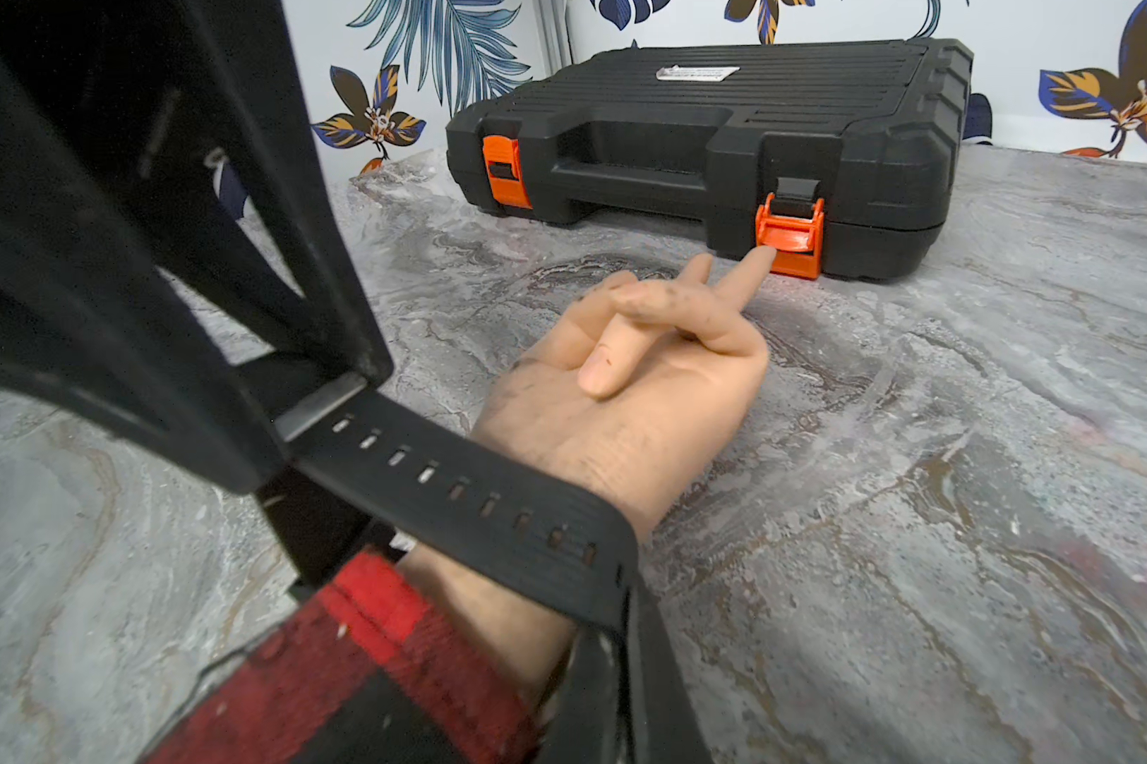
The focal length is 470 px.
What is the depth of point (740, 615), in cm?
15.3
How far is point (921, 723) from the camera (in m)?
0.13
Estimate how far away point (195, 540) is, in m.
0.19
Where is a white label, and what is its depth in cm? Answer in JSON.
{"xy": [678, 73], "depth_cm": 39.4}
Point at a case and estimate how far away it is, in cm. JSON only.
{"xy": [786, 143], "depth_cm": 26.6}
